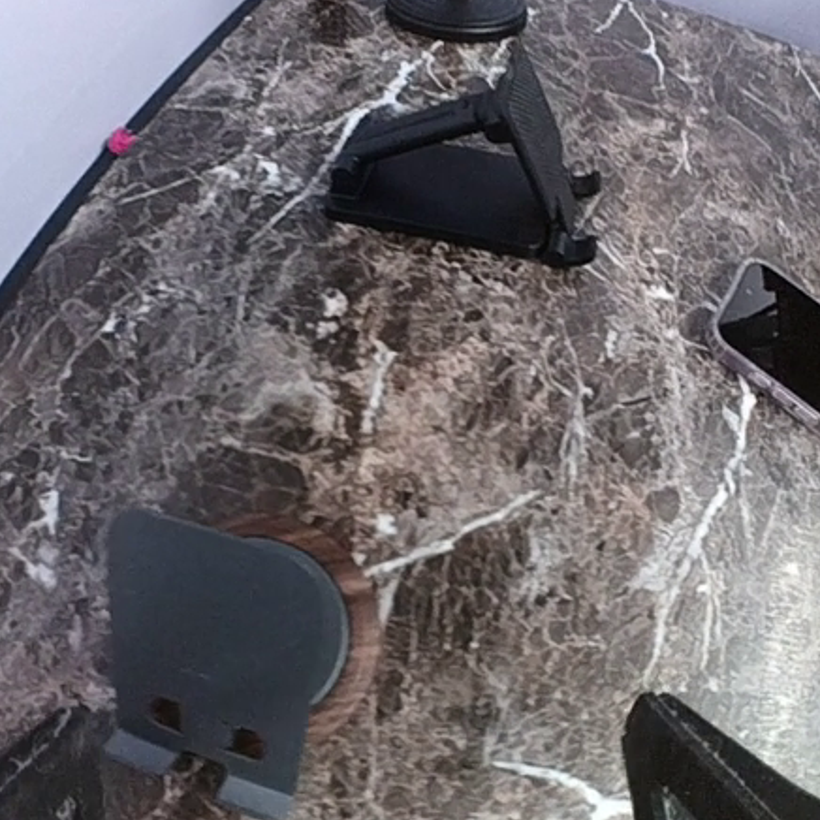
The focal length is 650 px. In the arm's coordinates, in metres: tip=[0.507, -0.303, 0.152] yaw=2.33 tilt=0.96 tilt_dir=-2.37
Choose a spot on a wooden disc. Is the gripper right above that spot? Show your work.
Wooden disc: pixel (345, 700)
Going straight down, the gripper lands at: (375, 750)
Offset right in the picture ~ -0.010 m
Offset up in the picture ~ 0.019 m
Picture right, in the arm's axes = (cos(yaw), sin(yaw)) = (cos(2.33), sin(2.33)) = (-0.688, 0.725)
Picture up, in the arm's axes = (-sin(yaw), cos(yaw)) = (-0.725, -0.688)
Move = offset right * picture right + offset up * picture up = -0.010 * (-0.688, 0.725) + 0.019 * (-0.725, -0.688) = (-0.007, -0.020) m
Goal = tip + move = (0.507, -0.303) + (-0.007, -0.020) = (0.500, -0.323) m
Distance to move = sqrt((-0.007)**2 + (-0.020)**2) = 0.021 m
Lined up (within 0.02 m)? 0.021 >= 0.02, so no
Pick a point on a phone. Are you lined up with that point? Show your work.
Phone: pixel (775, 333)
Going straight down, the gripper lands at: (375, 750)
Offset right in the picture ~ 0.204 m
Offset up in the picture ~ 0.167 m
Picture right, in the arm's axes = (cos(yaw), sin(yaw)) = (cos(2.33), sin(2.33)) = (-0.688, 0.725)
Picture up, in the arm's axes = (-sin(yaw), cos(yaw)) = (-0.725, -0.688)
Move = offset right * picture right + offset up * picture up = 0.204 * (-0.688, 0.725) + 0.167 * (-0.725, -0.688) = (-0.261, 0.033) m
Goal = tip + move = (0.507, -0.303) + (-0.261, 0.033) = (0.246, -0.270) m
Distance to move = sqrt((-0.261)**2 + 0.033**2) = 0.263 m
Lined up (within 0.02 m)? 0.263 >= 0.02, so no
